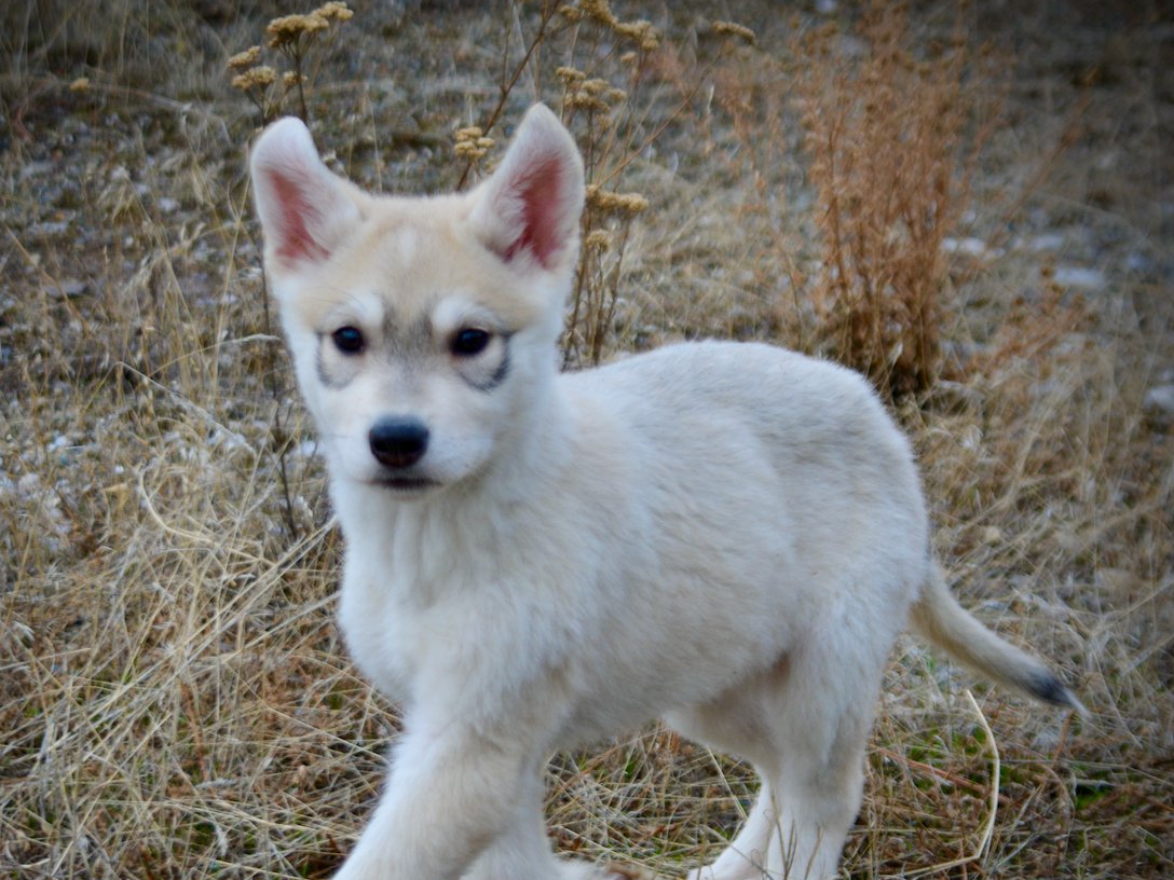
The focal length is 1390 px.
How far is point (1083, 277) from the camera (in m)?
6.973
